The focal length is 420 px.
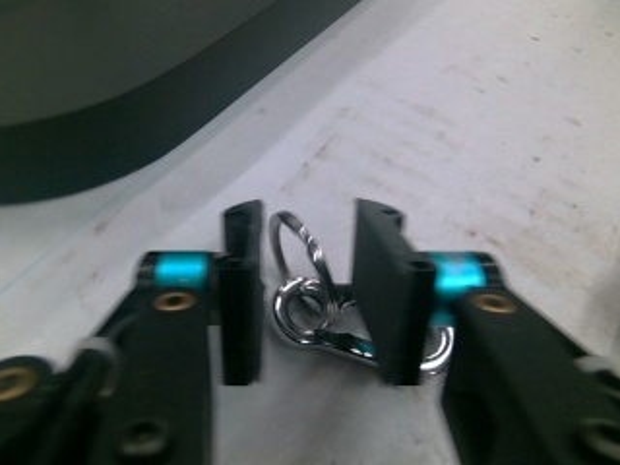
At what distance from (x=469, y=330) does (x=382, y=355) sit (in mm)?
21

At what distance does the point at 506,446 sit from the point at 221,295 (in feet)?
0.16

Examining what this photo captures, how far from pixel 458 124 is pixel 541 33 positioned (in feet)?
0.29

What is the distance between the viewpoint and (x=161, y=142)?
0.13 meters

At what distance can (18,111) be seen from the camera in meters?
0.14

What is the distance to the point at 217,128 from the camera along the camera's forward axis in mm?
145

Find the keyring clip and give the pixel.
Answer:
(316, 305)

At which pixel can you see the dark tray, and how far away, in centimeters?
(84, 107), 10.1 centimeters

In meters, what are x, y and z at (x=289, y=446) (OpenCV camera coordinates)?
(-0.005, 0.049, 0.096)

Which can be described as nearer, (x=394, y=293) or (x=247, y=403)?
(x=394, y=293)

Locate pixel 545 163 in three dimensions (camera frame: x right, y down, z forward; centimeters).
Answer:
(8.5, -2.5, 16.1)

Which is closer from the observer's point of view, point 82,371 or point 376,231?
point 82,371

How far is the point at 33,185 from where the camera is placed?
112 mm

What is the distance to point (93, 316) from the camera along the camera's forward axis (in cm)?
10.4

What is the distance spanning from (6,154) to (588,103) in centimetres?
21.3

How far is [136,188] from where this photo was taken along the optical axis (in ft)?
0.41

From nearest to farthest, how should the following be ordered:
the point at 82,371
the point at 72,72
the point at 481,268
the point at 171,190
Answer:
the point at 82,371 < the point at 481,268 < the point at 171,190 < the point at 72,72

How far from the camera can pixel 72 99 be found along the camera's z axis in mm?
143

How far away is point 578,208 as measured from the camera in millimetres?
151
